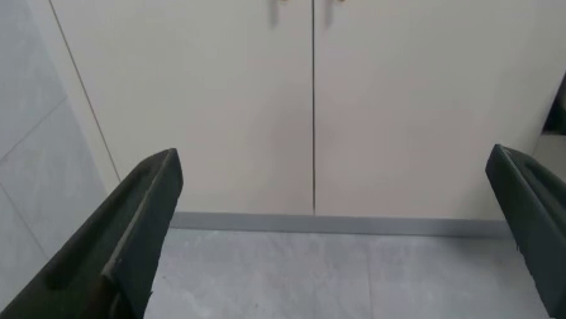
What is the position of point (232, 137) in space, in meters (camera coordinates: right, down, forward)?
(-0.093, -0.041, 0.774)

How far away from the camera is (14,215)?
60.0 centimetres

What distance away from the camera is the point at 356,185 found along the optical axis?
0.83 m

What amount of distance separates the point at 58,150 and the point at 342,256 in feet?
2.02

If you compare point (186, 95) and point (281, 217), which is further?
point (281, 217)

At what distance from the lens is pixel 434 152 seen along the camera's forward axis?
0.77 m

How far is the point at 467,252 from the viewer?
922 millimetres

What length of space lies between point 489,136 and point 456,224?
29.8 cm

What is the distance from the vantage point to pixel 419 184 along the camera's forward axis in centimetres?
81.8

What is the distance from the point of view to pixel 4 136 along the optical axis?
586mm

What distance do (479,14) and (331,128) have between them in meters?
0.30

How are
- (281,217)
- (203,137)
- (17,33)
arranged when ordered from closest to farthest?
(17,33), (203,137), (281,217)

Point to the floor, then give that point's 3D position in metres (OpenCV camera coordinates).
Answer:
[281, 301], at (-0.002, 0.299, 0.847)

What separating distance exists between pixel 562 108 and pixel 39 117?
87.4 cm

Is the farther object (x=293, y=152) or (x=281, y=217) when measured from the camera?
(x=281, y=217)

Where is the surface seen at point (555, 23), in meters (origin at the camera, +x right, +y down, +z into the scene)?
(0.410, -0.206, 0.598)

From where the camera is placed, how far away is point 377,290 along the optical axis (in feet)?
2.81

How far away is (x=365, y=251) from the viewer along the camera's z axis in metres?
0.95
